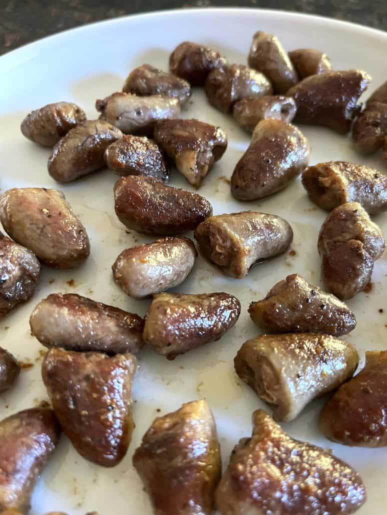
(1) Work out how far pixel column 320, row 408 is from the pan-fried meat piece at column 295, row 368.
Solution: 16 millimeters
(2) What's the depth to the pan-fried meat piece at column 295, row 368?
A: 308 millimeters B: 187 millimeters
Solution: B
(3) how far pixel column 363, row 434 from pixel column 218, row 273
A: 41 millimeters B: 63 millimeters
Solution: B
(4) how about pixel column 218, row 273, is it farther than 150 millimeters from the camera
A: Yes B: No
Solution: A
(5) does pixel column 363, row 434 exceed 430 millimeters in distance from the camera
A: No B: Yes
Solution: A
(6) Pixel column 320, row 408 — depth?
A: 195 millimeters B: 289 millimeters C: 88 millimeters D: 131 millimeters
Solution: A
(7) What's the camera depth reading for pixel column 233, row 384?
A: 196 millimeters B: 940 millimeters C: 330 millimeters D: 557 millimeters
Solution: A
